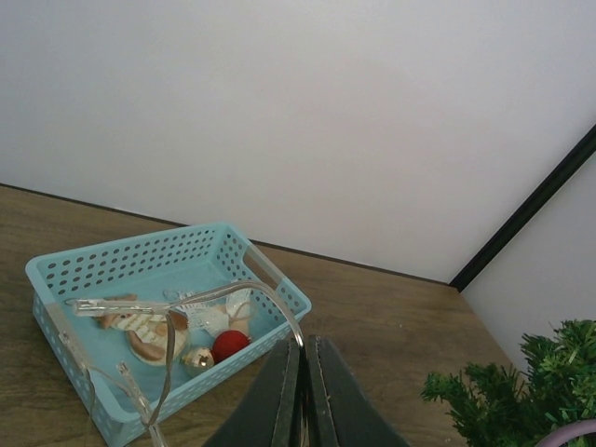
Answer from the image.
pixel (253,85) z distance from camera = 0.589 metres
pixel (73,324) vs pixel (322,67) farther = Pixel (322,67)
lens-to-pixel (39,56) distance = 0.496 metres
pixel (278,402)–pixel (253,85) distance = 0.592 metres
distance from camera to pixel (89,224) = 0.576 metres
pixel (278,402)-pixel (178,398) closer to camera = Pixel (278,402)
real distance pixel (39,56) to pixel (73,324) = 0.368 metres
